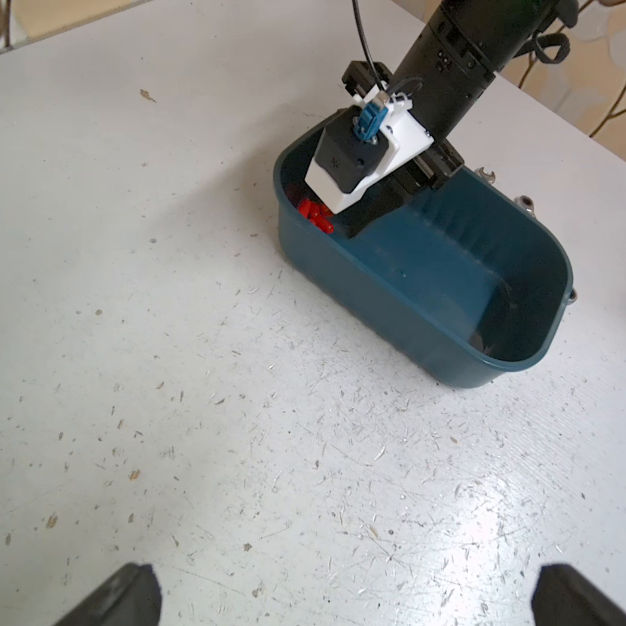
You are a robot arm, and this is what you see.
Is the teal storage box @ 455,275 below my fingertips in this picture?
no
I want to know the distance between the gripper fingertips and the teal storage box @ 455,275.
334 mm
